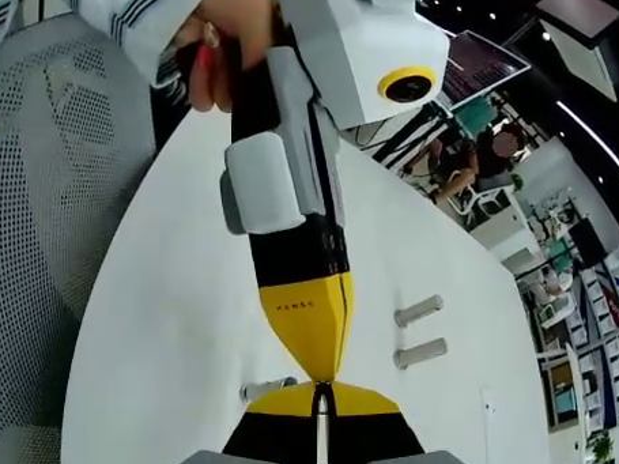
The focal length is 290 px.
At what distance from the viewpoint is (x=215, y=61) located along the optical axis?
0.12m

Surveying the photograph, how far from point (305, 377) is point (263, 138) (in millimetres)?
217

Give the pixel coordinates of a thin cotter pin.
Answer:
(320,426)

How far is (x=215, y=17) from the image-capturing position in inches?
3.88

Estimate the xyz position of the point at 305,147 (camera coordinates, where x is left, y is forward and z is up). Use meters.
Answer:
(0.001, 0.096, 0.029)

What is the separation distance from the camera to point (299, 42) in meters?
0.09

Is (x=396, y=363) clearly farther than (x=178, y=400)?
Yes

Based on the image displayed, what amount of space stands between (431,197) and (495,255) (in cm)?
154.8

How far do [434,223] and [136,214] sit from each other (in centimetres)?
58.7

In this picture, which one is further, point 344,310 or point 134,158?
point 134,158

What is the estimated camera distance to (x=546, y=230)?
10.646ft

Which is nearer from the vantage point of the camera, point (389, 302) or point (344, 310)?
point (344, 310)

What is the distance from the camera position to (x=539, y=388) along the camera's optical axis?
61.6cm

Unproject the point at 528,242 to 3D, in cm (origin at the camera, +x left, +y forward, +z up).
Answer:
(-267.0, 276.8, -6.9)

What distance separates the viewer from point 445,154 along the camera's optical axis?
82.59 inches

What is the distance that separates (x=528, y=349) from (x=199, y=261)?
39.28 inches

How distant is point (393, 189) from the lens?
1.863 ft

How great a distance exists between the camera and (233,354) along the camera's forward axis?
209 millimetres
